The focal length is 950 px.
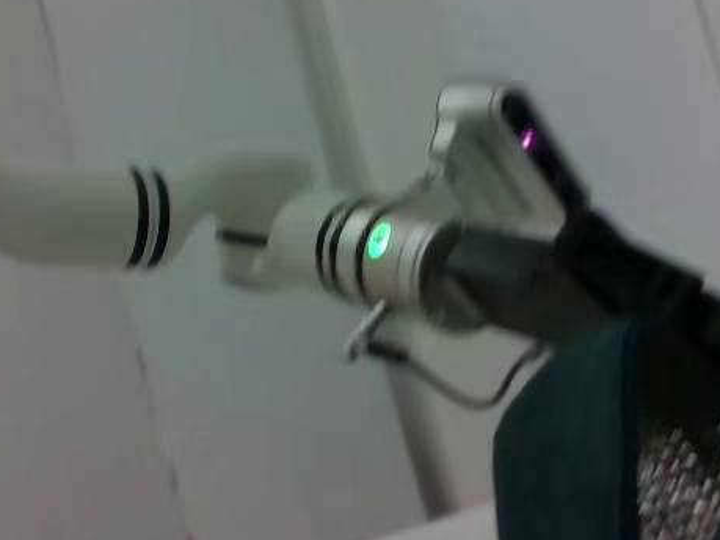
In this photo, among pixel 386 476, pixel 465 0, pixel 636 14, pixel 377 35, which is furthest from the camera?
pixel 386 476

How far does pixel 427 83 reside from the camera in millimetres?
1188

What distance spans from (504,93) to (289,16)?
108.7cm

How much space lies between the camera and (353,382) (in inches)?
59.19

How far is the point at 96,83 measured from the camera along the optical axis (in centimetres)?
147.6

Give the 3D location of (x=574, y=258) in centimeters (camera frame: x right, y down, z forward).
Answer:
(8.4, -0.5, 37.5)

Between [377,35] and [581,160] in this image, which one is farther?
[377,35]

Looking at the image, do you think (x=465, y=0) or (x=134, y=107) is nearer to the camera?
(x=465, y=0)

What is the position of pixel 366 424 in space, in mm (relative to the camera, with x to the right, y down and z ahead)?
(10, 245, 1511)

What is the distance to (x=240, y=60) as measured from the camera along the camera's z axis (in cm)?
147.2

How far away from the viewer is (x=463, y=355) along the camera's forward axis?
1313 millimetres

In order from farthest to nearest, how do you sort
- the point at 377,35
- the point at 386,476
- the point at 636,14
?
the point at 386,476
the point at 377,35
the point at 636,14

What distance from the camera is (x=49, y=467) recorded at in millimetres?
1475

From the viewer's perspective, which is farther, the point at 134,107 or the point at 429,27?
the point at 134,107

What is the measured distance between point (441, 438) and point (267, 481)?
0.954 feet

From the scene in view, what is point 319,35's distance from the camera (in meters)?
1.470

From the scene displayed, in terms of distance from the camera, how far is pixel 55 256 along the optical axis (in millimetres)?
498

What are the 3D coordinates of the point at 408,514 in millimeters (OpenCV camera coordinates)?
(77, 389, 1528)

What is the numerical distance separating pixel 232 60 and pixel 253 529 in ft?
2.463

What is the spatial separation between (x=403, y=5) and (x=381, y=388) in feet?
1.983

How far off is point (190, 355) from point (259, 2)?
1.858ft

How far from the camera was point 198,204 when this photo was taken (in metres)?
0.531

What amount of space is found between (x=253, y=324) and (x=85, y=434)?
1.036 feet
